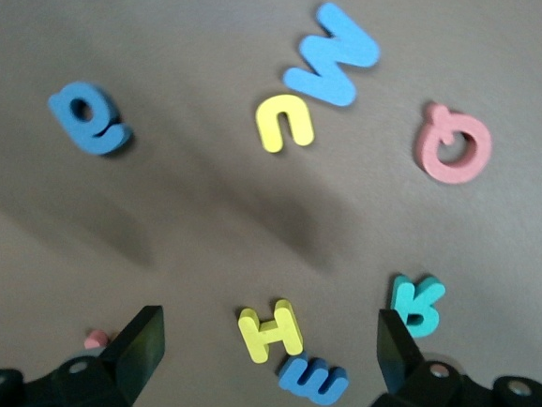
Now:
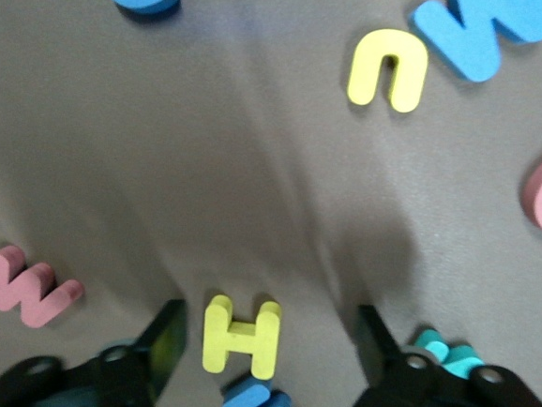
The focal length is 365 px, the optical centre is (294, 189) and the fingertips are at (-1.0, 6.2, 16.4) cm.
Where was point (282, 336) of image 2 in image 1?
[299, 320]
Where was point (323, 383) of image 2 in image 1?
[343, 340]
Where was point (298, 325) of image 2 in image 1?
[306, 308]
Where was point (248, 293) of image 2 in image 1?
[264, 300]
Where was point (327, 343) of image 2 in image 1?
[332, 312]
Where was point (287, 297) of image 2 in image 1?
[290, 292]
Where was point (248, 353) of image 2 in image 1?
[280, 340]
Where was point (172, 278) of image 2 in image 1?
[206, 310]
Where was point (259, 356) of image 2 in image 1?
[287, 340]
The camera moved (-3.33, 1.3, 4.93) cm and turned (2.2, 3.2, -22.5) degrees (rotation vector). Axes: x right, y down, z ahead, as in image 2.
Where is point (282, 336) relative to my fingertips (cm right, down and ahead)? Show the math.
Same point in image 1: (299, 320)
Lens distortion: small
Without the rotation = (299, 320) rotated by (-2.2, -3.2, 22.5) degrees = (225, 324)
Shift in x = 225 - 282 = -57 px
Pixels from centre = 225 - 294 = -69 px
Depth = (focal length * move right - pixels from centre * move ahead) / shift = (365 * (-3.33) - (-69) * 4.93) / (-57) = (-1215.45 - (-340.17)) / (-57) = -875.28 / (-57) = 15.4 cm
Right of the camera = (x - centre x) * depth / focal length = (282 - 294) * 15.4 / 365 = -0.5 cm
Down from the camera = (y - centre y) * depth / focal length = (336 - 189) * 15.4 / 365 = 6.2 cm
From the fingertips = (right, down, depth) - fingertips = (-0.5, 6.2, 15.4) - (-1.0, 6.2, 16.4) = (0.5, 0.0, -1.0) cm
Between the fingers? yes
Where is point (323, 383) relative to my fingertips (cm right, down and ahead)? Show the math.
Same point in image 1: (343, 340)
Lens distortion: small
Without the rotation = (343, 340) rotated by (-2.2, -3.2, 22.5) degrees = (258, 360)
Shift in x = 258 - 323 = -65 px
Pixels from centre = 258 - 294 = -36 px
Depth = (focal length * move right - pixels from centre * move ahead) / shift = (365 * (-3.33) - (-36) * 4.93) / (-65) = (-1215.45 - (-177.48)) / (-65) = -1037.97 / (-65) = 16.0 cm
Right of the camera = (x - centre x) * depth / focal length = (323 - 294) * 16.0 / 365 = 1.3 cm
Down from the camera = (y - centre y) * depth / focal length = (383 - 189) * 16.0 / 365 = 8.5 cm
From the fingertips = (right, down, depth) - fingertips = (1.3, 8.5, 16.0) - (-1.0, 6.2, 16.4) = (2.3, 2.3, -0.4) cm
Between the fingers? no
